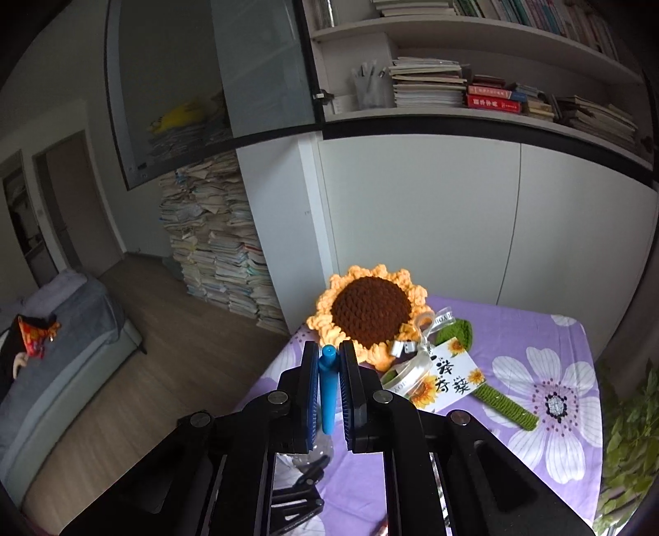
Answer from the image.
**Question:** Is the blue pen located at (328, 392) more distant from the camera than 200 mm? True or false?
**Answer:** false

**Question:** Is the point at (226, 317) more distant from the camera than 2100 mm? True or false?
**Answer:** false

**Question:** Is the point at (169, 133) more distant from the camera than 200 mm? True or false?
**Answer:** true

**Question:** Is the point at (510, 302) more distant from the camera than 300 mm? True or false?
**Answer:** true

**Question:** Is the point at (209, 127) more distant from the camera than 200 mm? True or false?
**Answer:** true

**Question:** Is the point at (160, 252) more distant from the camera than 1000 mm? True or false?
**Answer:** true

